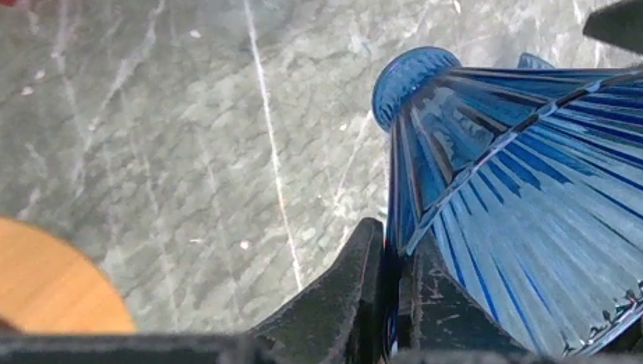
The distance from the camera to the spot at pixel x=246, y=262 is 38.9 cm.
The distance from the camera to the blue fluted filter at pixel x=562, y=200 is 15.9 cm.
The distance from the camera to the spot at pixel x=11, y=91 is 34.6 cm.
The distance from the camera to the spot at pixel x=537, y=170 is 15.9 cm.
